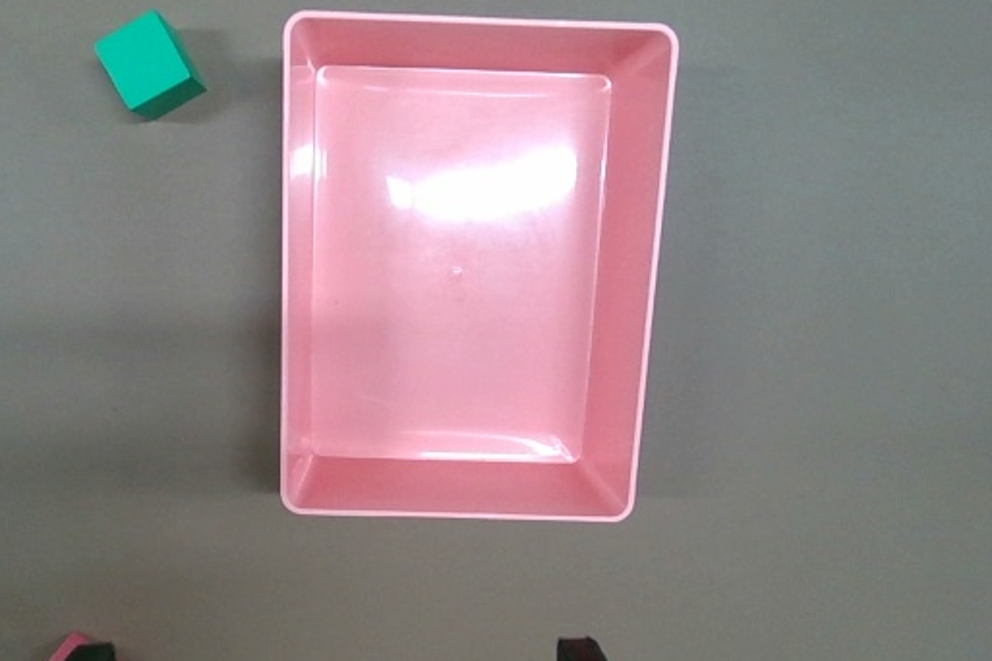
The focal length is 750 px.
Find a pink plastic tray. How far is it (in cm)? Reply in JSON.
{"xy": [474, 163], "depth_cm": 56.3}
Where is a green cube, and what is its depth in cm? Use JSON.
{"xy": [147, 66], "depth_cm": 50.1}
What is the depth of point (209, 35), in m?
0.544
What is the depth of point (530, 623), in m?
0.642
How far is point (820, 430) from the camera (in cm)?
60.8
